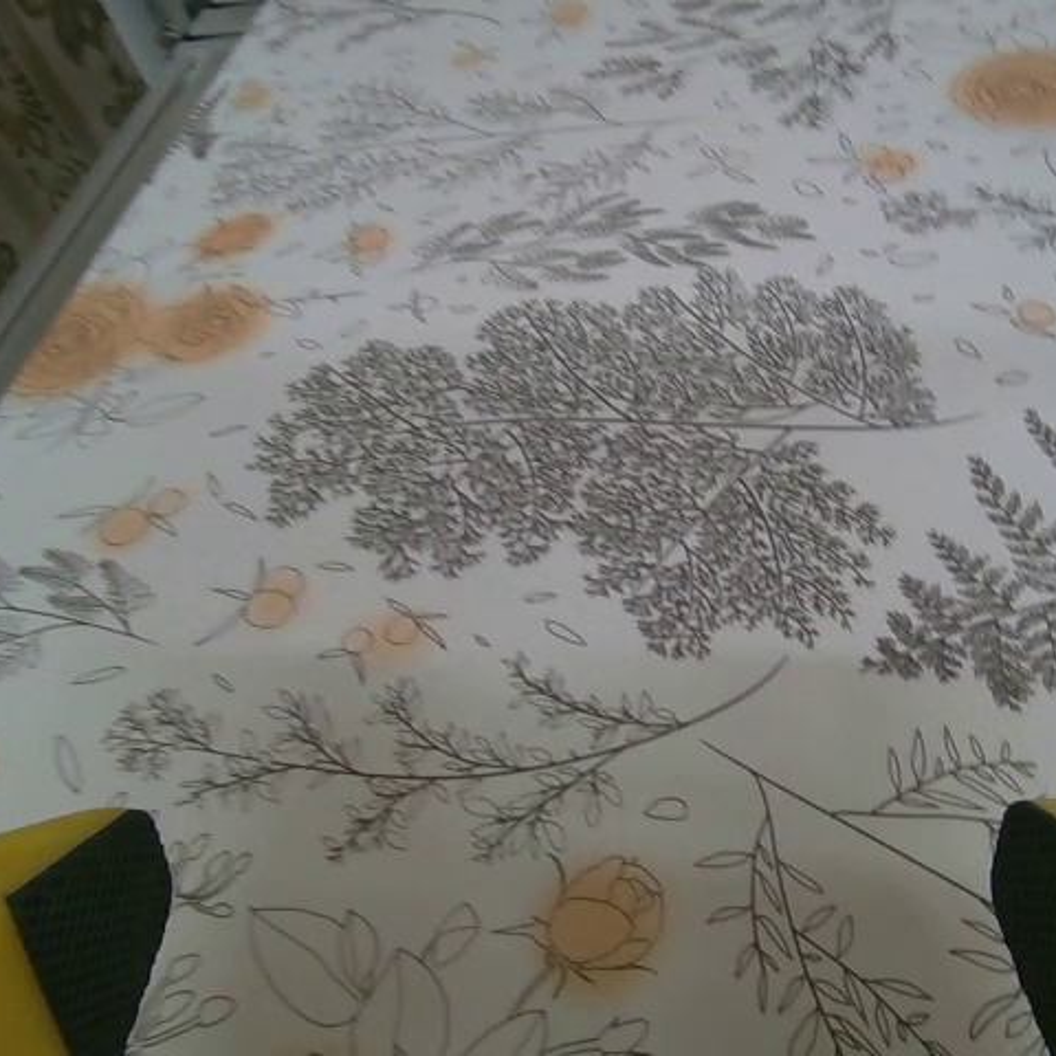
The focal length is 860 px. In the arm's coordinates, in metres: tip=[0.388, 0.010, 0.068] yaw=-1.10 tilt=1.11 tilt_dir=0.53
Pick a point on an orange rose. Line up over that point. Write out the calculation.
Orange rose: pixel (601, 914)
Spot straight below the gripper: (618, 944)
Error right in the image ≈ -0.002 m
Error up in the image ≈ 0.004 m
Image right, in the arm's axes = (cos(yaw), sin(yaw)) = (cos(-1.10), sin(-1.10)) = (0.454, -0.891)
Image up, in the arm's axes = (-sin(yaw), cos(yaw)) = (0.891, 0.454)
Move = error right × image right + error up × image up = -0.002 × (0.454, -0.891) + 0.004 × (0.891, 0.454) = (0.003, 0.004) m
New position = tip + move = (0.388, 0.010) + (0.003, 0.004) = (0.391, 0.014) m
Distance to move = √(0.003² + 0.004²) = 0.005 m
Already lined up (within 0.02 m)? 0.005 < 0.02, so yes
